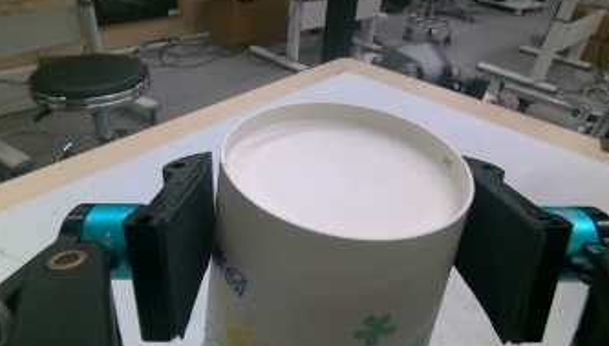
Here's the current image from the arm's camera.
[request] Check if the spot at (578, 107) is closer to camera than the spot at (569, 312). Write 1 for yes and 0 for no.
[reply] 0
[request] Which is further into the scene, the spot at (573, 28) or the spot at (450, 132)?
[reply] The spot at (573, 28).
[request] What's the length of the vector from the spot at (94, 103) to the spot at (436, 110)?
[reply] Around 86.5 cm.
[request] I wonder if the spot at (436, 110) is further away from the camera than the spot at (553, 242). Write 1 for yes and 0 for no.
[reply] 1
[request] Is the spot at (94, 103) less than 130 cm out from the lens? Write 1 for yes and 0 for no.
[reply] 1
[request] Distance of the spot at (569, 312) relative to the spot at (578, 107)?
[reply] Around 234.1 cm.
